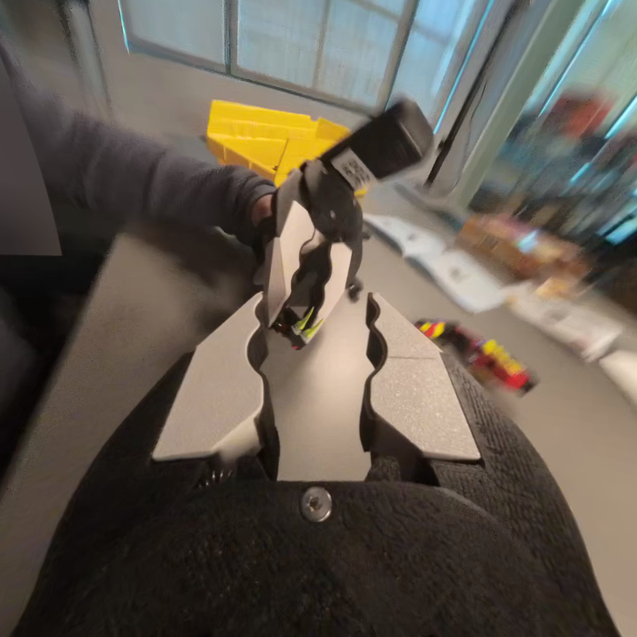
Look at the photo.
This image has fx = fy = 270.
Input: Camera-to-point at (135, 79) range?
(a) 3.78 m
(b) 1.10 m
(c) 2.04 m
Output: (c) 2.04 m
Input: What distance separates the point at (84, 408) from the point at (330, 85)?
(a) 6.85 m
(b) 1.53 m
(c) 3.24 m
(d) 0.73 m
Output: (c) 3.24 m
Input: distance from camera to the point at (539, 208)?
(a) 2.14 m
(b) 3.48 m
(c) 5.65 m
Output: (b) 3.48 m
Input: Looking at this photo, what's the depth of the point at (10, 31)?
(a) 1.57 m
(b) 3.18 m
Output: (a) 1.57 m
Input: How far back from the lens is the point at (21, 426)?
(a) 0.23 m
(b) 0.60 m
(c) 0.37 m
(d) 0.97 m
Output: (a) 0.23 m
